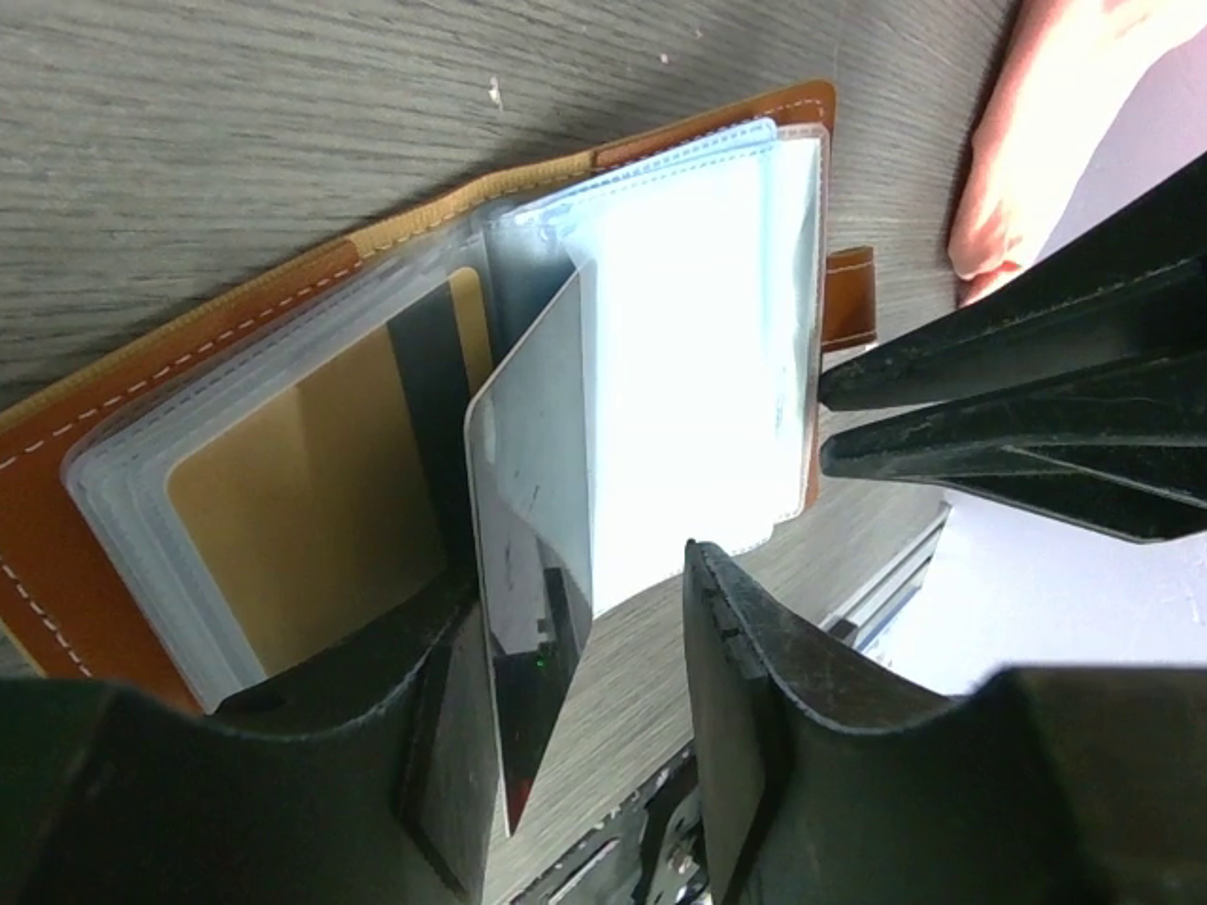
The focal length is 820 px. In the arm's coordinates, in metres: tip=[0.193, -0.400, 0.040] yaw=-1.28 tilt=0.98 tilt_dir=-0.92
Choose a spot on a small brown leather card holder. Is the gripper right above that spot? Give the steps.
Small brown leather card holder: pixel (0, 528)
Where the gripper would land: (569, 543)
Error right in the picture ≈ -0.076 m
Error up in the picture ≈ 0.044 m
Picture right, in the arm's axes = (cos(yaw), sin(yaw)) = (cos(-1.28), sin(-1.28)) = (0.287, -0.958)
Picture up, in the arm's axes = (-sin(yaw), cos(yaw)) = (0.958, 0.287)
Move = error right × picture right + error up × picture up = -0.076 × (0.287, -0.958) + 0.044 × (0.958, 0.287) = (0.020, 0.085) m
Goal = tip + move = (0.193, -0.400) + (0.020, 0.085) = (0.213, -0.315) m
Distance to move = √(0.020² + 0.085²) = 0.087 m
Lined up (within 0.02 m)? 0.087 ≥ 0.02, so no
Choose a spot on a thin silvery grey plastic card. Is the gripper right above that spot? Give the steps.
Thin silvery grey plastic card: pixel (538, 491)
Where the gripper would land: (569, 543)
Error right in the picture ≈ -0.009 m
Error up in the picture ≈ 0.017 m
Picture right, in the arm's axes = (cos(yaw), sin(yaw)) = (cos(-1.28), sin(-1.28)) = (0.287, -0.958)
Picture up, in the arm's axes = (-sin(yaw), cos(yaw)) = (0.958, 0.287)
Move = error right × picture right + error up × picture up = -0.009 × (0.287, -0.958) + 0.017 × (0.958, 0.287) = (0.014, 0.014) m
Goal = tip + move = (0.193, -0.400) + (0.014, 0.014) = (0.207, -0.386) m
Distance to move = √(0.014² + 0.014²) = 0.01980 m
Lined up (within 0.02 m)? 0.01980 < 0.02, so yes
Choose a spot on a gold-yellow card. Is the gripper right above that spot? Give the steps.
Gold-yellow card: pixel (300, 491)
Where the gripper would land: (569, 543)
Error right in the picture ≈ -0.046 m
Error up in the picture ≈ 0.035 m
Picture right, in the arm's axes = (cos(yaw), sin(yaw)) = (cos(-1.28), sin(-1.28)) = (0.287, -0.958)
Picture up, in the arm's axes = (-sin(yaw), cos(yaw)) = (0.958, 0.287)
Move = error right × picture right + error up × picture up = -0.046 × (0.287, -0.958) + 0.035 × (0.958, 0.287) = (0.020, 0.054) m
Goal = tip + move = (0.193, -0.400) + (0.020, 0.054) = (0.213, -0.346) m
Distance to move = √(0.020² + 0.054²) = 0.058 m
Lined up (within 0.02 m)? 0.058 ≥ 0.02, so no
